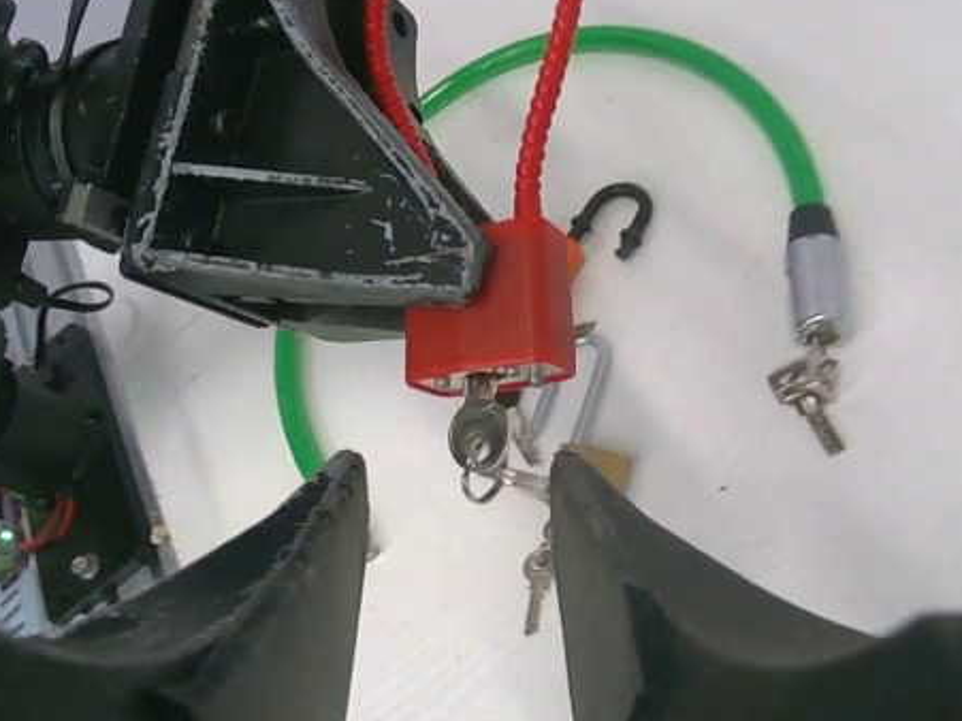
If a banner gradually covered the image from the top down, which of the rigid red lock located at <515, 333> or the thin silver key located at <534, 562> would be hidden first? the rigid red lock
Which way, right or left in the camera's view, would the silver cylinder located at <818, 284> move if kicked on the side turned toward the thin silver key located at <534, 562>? right
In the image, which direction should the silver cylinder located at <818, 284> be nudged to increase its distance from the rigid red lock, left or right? right
